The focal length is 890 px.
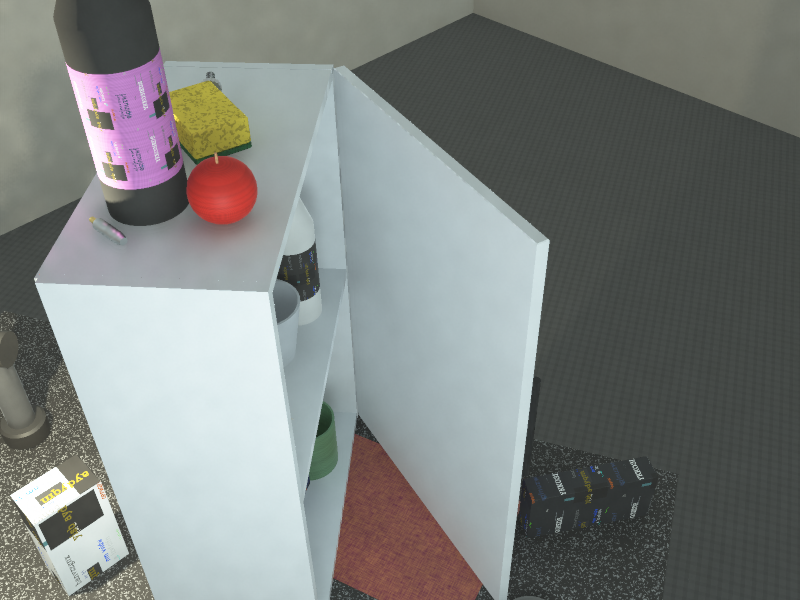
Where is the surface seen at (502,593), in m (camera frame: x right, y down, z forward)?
(0.134, 0.383, 1.168)

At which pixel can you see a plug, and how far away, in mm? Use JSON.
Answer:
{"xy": [108, 231], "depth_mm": 788}

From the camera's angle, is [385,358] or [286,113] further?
[385,358]

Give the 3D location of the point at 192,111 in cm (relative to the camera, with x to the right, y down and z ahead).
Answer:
(-20.7, -18.8, 89.3)

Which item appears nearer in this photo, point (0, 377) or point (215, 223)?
point (215, 223)

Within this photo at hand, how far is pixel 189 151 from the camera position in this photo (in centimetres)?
88.5

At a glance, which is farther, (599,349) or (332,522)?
(599,349)

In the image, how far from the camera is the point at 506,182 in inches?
137.21

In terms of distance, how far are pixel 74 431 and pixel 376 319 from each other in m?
0.562

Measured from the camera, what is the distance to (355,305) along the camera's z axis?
1.259 m

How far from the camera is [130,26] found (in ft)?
2.287

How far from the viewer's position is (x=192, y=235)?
0.799 m

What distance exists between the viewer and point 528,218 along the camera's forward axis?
130.22 inches

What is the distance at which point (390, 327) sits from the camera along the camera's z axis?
1.168 m

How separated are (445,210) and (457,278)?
3.02 inches

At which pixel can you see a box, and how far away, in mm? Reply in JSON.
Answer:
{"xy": [587, 496], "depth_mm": 1222}

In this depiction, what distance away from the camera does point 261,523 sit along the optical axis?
37.90 inches

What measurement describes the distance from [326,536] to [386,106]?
2.030 feet

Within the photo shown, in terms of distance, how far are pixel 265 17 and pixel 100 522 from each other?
114.64 inches
